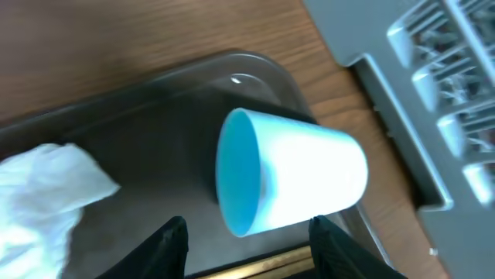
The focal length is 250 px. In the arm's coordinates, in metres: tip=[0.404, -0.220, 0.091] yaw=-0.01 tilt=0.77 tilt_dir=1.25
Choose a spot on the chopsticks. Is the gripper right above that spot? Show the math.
Chopsticks: pixel (270, 263)
Going straight down, the gripper lands at: (211, 218)
Offset right in the image ≈ 0.044 m
Offset up in the image ≈ -0.031 m
Image right, in the arm's axes = (cos(yaw), sin(yaw)) = (cos(-0.01), sin(-0.01)) = (1.000, -0.010)
Image up, in the arm's axes = (-sin(yaw), cos(yaw)) = (0.010, 1.000)
Move = offset right × image right + offset up × image up = 0.044 × (1.000, -0.010) + (-0.031) × (0.010, 1.000) = (0.044, -0.031) m
Goal = tip + move = (0.404, -0.220) + (0.044, -0.031) = (0.448, -0.251) m
Distance to move = √(0.044² + (-0.031)²) = 0.054 m
Lined up (within 0.02 m)? 0.054 ≥ 0.02, so no
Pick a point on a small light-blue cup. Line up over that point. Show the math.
Small light-blue cup: pixel (290, 182)
Going straight down, the gripper lands at: (211, 218)
Offset right in the image ≈ 0.030 m
Offset up in the image ≈ 0.021 m
Image right, in the arm's axes = (cos(yaw), sin(yaw)) = (cos(-0.01), sin(-0.01)) = (1.000, -0.010)
Image up, in the arm's axes = (-sin(yaw), cos(yaw)) = (0.010, 1.000)
Move = offset right × image right + offset up × image up = 0.030 × (1.000, -0.010) + 0.021 × (0.010, 1.000) = (0.030, 0.021) m
Goal = tip + move = (0.404, -0.220) + (0.030, 0.021) = (0.434, -0.199) m
Distance to move = √(0.030² + 0.021²) = 0.037 m
Lined up already (within 0.02 m)? 0.037 ≥ 0.02, so no
